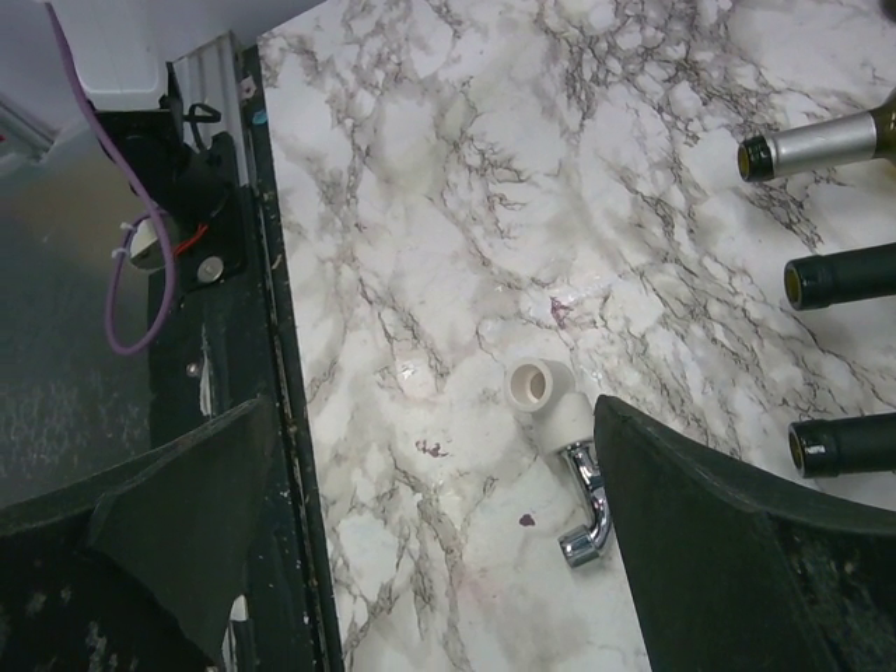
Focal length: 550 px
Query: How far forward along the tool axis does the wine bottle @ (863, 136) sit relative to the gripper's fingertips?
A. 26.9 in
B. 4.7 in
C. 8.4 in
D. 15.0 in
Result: C.
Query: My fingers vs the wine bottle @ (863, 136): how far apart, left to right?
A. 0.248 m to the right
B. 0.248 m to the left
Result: A.
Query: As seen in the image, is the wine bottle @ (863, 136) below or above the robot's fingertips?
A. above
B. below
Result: A.
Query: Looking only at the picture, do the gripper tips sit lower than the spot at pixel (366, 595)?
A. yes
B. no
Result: B.
